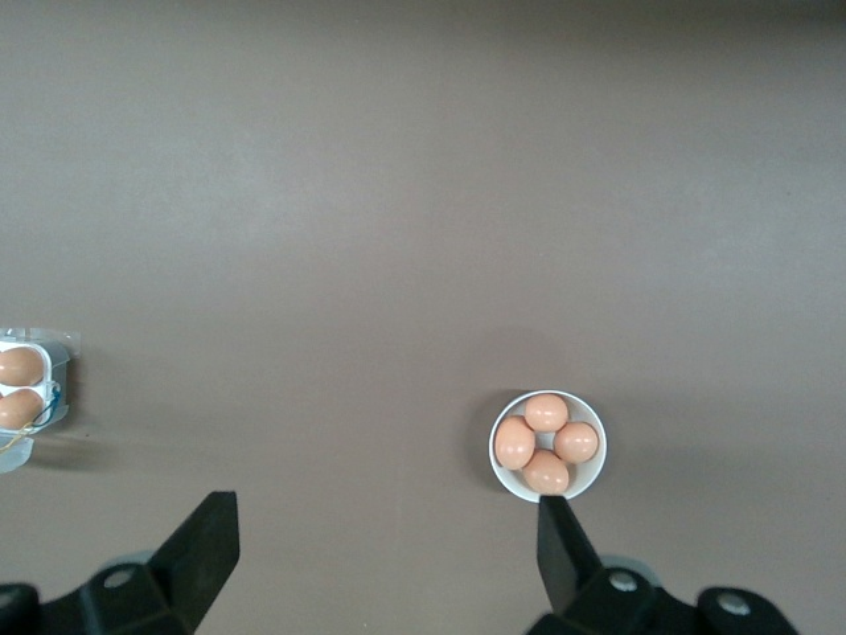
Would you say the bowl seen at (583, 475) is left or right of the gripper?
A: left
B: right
B
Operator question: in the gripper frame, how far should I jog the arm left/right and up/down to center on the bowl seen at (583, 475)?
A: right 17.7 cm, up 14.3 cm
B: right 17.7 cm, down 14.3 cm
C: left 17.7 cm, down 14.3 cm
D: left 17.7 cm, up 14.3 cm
B
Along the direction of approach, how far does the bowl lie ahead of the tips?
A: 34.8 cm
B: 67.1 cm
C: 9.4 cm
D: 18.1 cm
A
